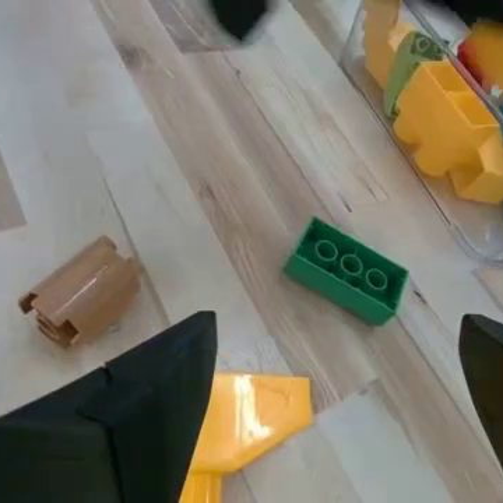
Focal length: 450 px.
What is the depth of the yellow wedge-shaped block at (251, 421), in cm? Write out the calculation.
Physical size ≈ 3.3 cm
Opposite edges: (249, 462), (254, 375)
Size in pixels = √((254 − 249)² + (462 − 375)²) = 87 px
Distance = focal length × physical size / size in pixels = 450 × 3.3 / 87 = 17.1 cm
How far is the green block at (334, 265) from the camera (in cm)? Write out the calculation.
Physical size ≈ 6.4 cm
Opposite edges: (298, 244), (398, 303)
Size in pixels = √((398 − 298)² + (303 − 244)²) = 116 px
Distance = focal length × physical size / size in pixels = 450 × 6.4 / 116 = 24.8 cm
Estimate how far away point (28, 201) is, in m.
0.231
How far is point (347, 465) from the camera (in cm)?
21.6
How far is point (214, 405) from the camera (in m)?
0.178
